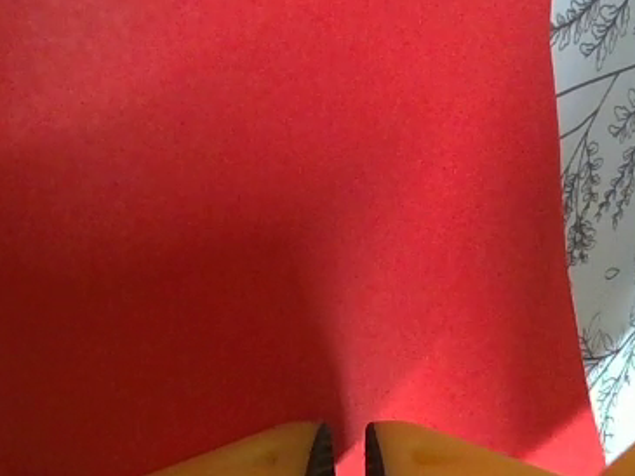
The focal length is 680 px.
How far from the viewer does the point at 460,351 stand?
110 millimetres

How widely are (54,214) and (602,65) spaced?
0.096m

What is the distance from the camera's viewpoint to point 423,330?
10.3 cm

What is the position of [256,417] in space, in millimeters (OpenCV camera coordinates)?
(-8, 22, 86)

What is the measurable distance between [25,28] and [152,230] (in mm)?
23

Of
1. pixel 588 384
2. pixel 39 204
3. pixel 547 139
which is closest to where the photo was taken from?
pixel 39 204

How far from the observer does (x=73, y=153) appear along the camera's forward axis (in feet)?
0.205

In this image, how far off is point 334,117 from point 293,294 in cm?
2.2

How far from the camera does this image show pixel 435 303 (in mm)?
103

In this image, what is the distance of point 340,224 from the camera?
0.283 feet

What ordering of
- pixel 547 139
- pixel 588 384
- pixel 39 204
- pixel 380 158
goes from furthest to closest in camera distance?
pixel 588 384 → pixel 547 139 → pixel 380 158 → pixel 39 204

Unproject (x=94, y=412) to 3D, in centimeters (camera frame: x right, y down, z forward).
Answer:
(-2.3, 1.8, 7.1)

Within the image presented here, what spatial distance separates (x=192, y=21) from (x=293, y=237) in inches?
1.11

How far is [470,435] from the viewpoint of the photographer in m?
0.118

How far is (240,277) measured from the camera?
78mm

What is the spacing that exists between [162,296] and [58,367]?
0.012 metres

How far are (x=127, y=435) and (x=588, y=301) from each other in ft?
0.319

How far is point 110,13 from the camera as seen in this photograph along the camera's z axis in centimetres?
6.1

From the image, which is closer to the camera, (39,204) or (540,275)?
(39,204)

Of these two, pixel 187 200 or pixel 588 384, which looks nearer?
pixel 187 200

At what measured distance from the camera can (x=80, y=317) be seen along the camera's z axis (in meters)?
0.067

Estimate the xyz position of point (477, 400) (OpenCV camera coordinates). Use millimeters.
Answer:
(28, 28, 117)

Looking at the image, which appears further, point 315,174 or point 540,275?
point 540,275
